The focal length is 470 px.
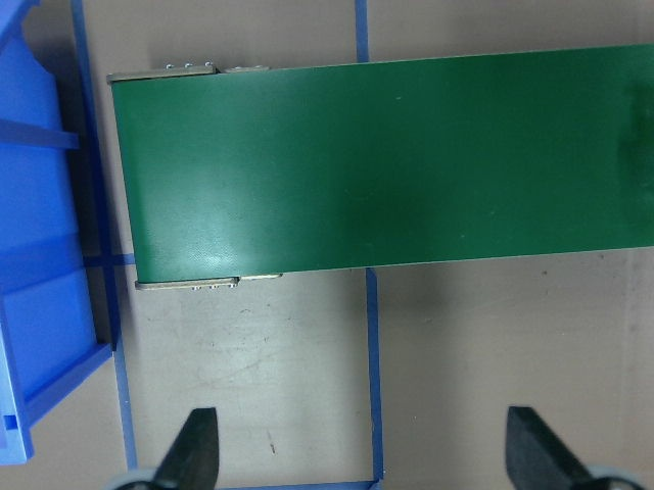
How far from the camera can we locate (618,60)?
344 mm

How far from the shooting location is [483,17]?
0.403 m

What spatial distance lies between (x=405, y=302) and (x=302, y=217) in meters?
0.142

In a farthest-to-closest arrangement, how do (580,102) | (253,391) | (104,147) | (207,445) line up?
(253,391)
(104,147)
(580,102)
(207,445)

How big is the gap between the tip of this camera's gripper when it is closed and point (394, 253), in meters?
0.213

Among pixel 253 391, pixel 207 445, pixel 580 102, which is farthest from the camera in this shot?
pixel 253 391

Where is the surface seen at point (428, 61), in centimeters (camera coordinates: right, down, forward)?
(7.2, -13.4, 34.3)

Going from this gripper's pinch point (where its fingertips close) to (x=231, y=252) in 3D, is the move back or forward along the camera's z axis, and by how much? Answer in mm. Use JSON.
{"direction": "forward", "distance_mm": 201}

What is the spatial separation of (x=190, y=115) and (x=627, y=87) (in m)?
0.322

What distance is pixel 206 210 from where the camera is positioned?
0.357m

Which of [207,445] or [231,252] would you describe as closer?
[207,445]

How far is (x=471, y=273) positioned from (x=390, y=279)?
0.074m

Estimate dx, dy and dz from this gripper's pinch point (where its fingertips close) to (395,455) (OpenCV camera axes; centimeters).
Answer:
(5.2, 14.7, 30.2)

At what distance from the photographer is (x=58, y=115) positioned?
0.402m

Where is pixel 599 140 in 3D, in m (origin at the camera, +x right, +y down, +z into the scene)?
(0.201, -0.080, 0.353)

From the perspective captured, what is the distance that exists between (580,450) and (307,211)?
0.364m

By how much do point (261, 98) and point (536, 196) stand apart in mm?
219

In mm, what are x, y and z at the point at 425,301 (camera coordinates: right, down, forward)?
(89, 51, 439)

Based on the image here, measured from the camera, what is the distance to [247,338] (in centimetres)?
44.3

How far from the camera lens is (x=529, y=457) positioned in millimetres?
128

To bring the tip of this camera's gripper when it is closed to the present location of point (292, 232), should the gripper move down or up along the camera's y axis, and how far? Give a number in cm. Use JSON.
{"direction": "up", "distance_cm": 6.9}

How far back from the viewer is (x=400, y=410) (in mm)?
455

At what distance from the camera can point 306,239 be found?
1.184ft

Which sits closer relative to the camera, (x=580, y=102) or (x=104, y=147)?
(x=580, y=102)

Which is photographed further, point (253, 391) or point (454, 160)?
point (253, 391)

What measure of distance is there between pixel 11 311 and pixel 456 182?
32.6cm

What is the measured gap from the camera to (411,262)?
1.197 ft
